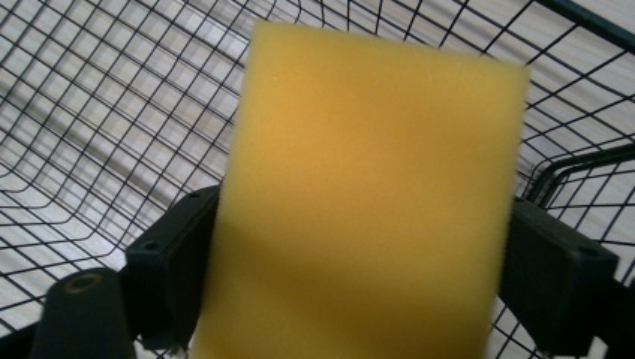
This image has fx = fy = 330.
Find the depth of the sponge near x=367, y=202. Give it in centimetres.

approximately 6.7cm

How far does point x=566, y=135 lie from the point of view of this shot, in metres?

approximately 0.144m

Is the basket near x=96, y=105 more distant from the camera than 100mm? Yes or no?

yes

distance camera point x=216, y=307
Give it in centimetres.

approximately 6.9cm

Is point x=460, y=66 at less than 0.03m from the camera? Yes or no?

no

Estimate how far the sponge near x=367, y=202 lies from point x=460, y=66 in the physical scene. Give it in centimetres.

approximately 3.5cm

